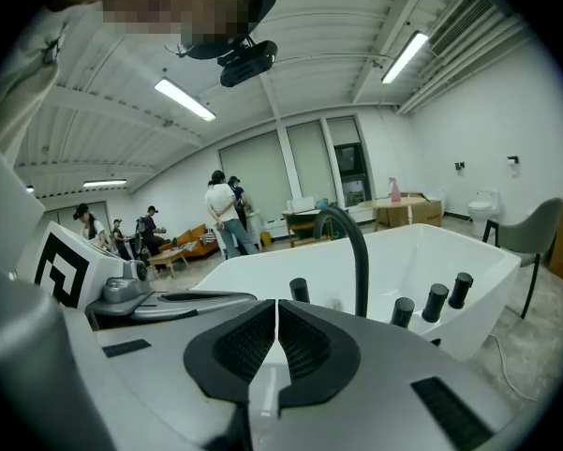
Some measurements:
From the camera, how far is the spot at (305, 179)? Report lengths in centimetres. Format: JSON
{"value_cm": 291.4}
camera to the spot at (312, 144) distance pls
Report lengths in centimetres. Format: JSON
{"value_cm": 275.4}
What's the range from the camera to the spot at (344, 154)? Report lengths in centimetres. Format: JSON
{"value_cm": 273.4}
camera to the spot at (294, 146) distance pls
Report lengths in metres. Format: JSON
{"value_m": 2.803}
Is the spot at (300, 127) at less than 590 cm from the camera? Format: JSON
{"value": true}
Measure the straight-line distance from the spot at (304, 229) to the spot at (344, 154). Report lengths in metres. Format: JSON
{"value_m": 1.905}
